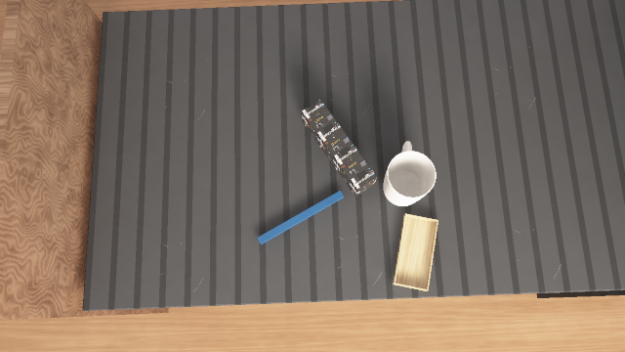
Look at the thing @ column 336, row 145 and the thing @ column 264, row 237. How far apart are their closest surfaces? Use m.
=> 0.019
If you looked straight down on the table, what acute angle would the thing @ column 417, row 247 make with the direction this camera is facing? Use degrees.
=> 14
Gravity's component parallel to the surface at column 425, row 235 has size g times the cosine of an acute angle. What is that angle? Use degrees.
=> 90
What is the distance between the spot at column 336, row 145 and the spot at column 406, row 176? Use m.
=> 0.157
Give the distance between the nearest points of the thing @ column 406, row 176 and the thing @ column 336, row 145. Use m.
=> 0.014
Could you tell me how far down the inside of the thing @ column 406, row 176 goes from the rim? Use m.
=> 0.102
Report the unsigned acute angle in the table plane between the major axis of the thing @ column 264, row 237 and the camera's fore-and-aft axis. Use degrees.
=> 62
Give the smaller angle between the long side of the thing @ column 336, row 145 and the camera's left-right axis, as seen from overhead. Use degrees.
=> 56
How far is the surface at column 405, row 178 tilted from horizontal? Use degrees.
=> 0
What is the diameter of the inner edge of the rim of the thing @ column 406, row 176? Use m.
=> 0.082
